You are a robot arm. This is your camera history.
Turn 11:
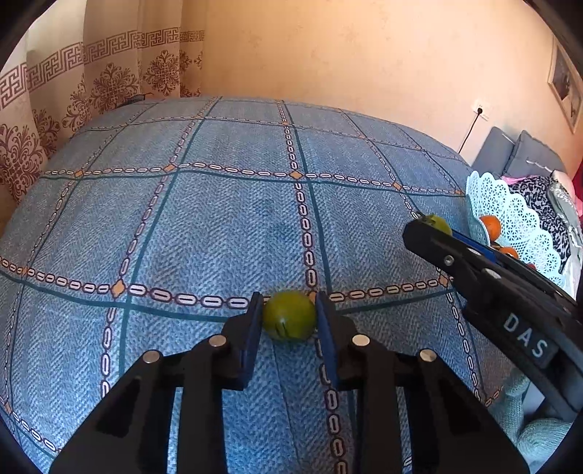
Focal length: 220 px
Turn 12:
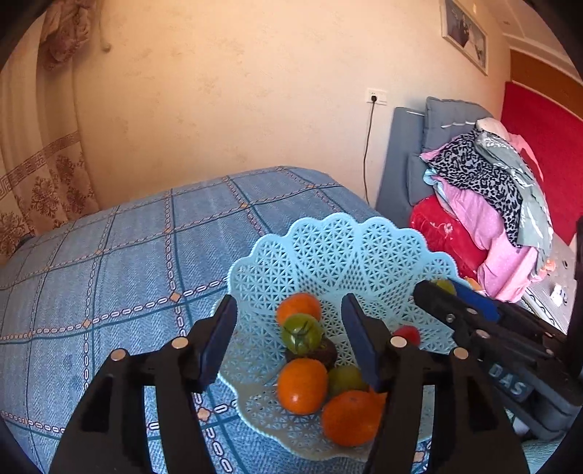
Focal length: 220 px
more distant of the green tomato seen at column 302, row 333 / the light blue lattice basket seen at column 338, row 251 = The light blue lattice basket
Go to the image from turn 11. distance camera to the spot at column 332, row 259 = 0.164 metres
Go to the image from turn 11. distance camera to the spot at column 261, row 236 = 0.165 metres
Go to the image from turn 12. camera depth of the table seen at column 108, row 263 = 0.241 metres
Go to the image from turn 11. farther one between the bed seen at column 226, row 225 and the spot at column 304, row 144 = The spot at column 304, row 144
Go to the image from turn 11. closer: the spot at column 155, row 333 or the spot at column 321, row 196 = The spot at column 155, row 333
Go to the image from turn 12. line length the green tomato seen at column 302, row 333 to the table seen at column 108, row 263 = 0.281 metres
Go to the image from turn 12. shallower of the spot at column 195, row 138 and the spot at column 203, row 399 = The spot at column 203, row 399
